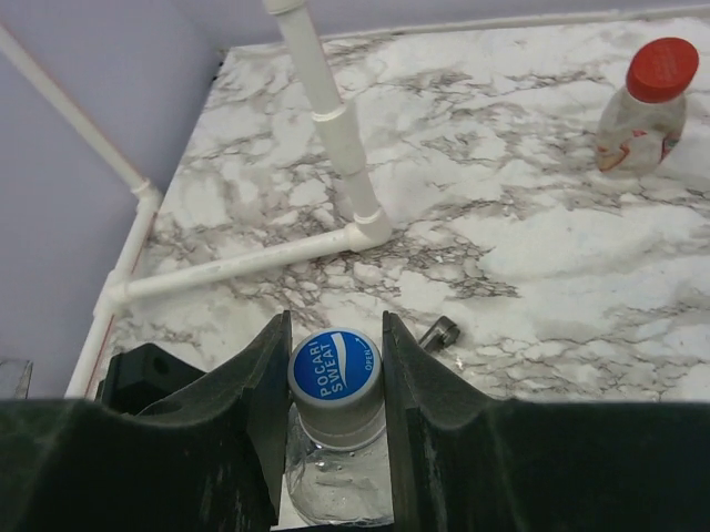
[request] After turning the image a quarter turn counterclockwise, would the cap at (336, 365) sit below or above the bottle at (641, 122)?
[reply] below
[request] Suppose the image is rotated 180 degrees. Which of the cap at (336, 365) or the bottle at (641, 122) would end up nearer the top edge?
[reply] the cap
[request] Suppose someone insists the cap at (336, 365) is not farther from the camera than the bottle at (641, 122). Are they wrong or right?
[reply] right
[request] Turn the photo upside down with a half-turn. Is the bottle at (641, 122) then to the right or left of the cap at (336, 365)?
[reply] left
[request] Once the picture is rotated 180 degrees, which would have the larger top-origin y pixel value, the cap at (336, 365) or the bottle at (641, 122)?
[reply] the bottle
